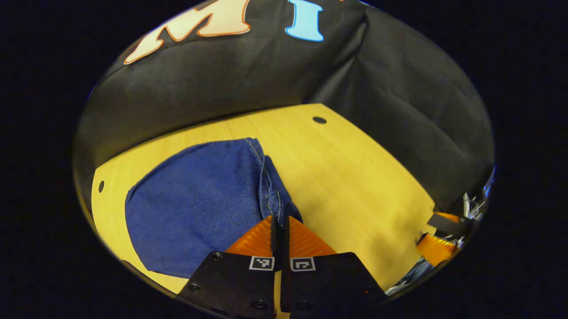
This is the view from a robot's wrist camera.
Checking: how far is the yellow wooden table at (355,177) from my camera right now?

roughly 303 mm

Estimate how far the spot at (353,249) lies from the yellow wooden table at (355,177) in the physical scene.

roughly 186 mm

Give the depth of the spot at (322,135) relative to the camera.

roughly 396 mm

